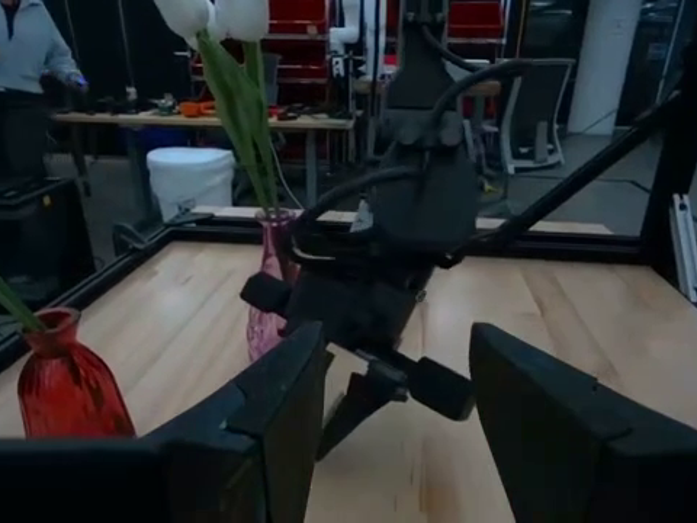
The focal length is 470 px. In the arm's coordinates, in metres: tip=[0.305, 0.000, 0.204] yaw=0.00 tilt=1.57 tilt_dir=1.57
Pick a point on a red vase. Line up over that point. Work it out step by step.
Red vase: pixel (73, 407)
Going straight down, the gripper lands: below the picture
Error right in the picture ≈ -0.202 m
Error up in the picture ≈ 0.170 m
Picture right, in the arm's axes = (cos(yaw), sin(yaw)) = (cos(0.00), sin(0.00)) = (1.000, 0.000)
Picture up, in the arm's axes = (-sin(yaw), cos(yaw)) = (0.000, 1.000)
Move = error right × picture right + error up × picture up = -0.202 × (1.000, 0.000) + 0.170 × (0.000, 1.000) = (-0.202, 0.170) m
New position = tip + move = (0.305, 0.000) + (-0.202, 0.170) = (0.103, 0.170) m
Length of the move = √((-0.202)² + 0.170²) = 0.264 m
Lined up before moving (within 0.02 m)? 0.264 ≥ 0.02, so no
